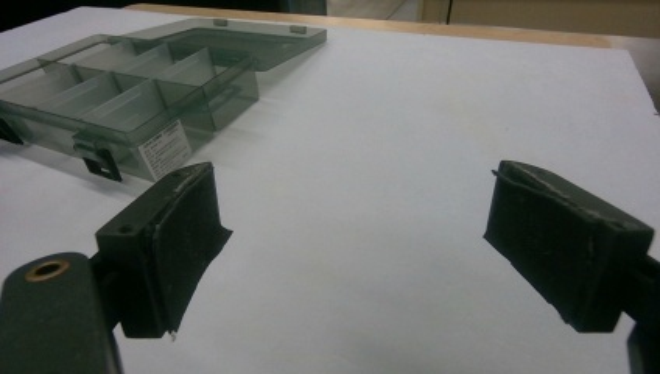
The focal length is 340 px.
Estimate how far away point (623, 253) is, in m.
0.06
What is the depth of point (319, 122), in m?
0.27
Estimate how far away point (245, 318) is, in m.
0.15
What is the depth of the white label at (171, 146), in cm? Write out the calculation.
True span ≈ 3.4 cm
Endpoints: (146, 165), (186, 137)
Span in the image = √((186 - 146)² + (165 - 137)²) = 49 px
Depth = focal length × true span / span in the image = 340 × 3.4 / 49 = 23.6 cm
